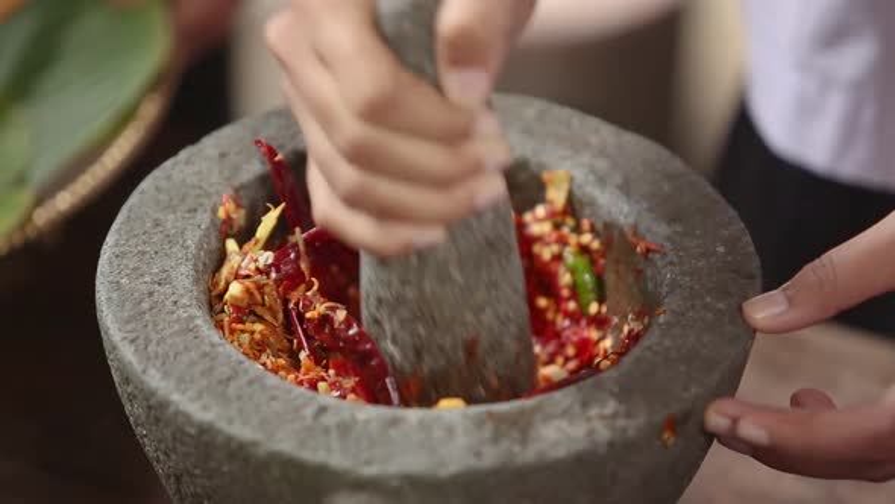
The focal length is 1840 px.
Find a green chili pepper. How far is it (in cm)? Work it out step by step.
Location: (581, 278)
Edges: (569, 248), (590, 302)
Apparent span = √((590 − 569)² + (302 − 248)²) = 58 px
Actual span ≈ 2.0 cm
Depth = focal length × actual span / apparent span = 1840 × 2.0 / 58 = 63.4 cm
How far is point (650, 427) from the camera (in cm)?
51.8
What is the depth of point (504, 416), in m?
0.523
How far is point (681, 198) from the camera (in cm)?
60.7
